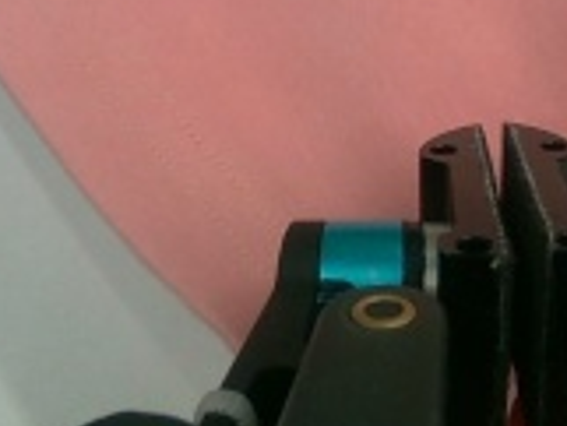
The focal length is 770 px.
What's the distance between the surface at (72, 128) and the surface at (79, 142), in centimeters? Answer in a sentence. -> The distance of the surface at (72, 128) from the surface at (79, 142) is about 0.3 centimeters.
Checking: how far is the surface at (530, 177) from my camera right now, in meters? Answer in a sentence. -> The depth of the surface at (530, 177) is 0.088 meters.
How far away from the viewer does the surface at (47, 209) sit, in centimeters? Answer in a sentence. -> The distance from the camera to the surface at (47, 209) is 15.3 centimeters.
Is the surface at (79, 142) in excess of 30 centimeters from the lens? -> No.
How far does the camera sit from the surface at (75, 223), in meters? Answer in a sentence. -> The camera is separated from the surface at (75, 223) by 0.150 meters.
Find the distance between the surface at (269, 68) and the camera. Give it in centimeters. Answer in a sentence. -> The range from the camera to the surface at (269, 68) is 15.0 centimeters.
